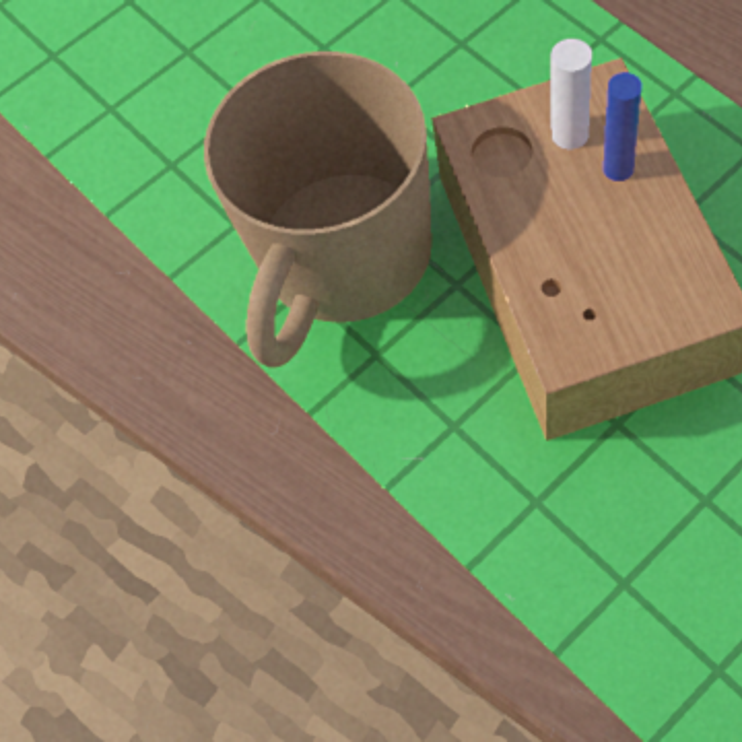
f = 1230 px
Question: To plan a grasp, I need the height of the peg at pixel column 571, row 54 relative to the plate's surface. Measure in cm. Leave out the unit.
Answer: 4.6

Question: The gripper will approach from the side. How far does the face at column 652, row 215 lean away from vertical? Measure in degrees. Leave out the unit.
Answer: 90

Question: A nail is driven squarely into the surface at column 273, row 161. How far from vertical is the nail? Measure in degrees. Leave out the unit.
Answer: 86

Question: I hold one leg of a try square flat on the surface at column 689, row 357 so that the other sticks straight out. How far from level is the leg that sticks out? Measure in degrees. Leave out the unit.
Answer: 0

